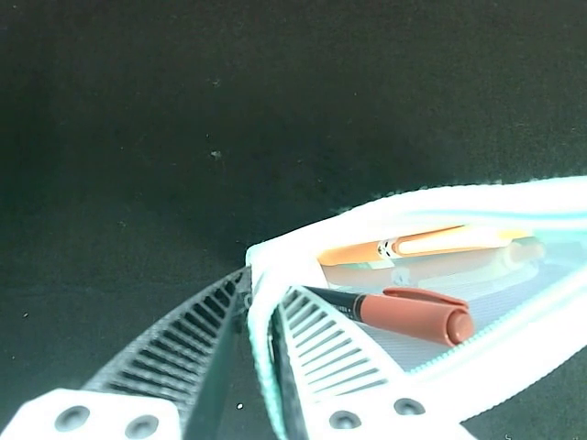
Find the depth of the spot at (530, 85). 30.8 centimeters
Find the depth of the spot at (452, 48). 30.6 centimeters
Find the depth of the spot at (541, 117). 30.7 centimeters
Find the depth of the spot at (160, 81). 28.7 centimeters
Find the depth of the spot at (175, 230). 28.2 centimeters
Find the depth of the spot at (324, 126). 29.5 centimeters
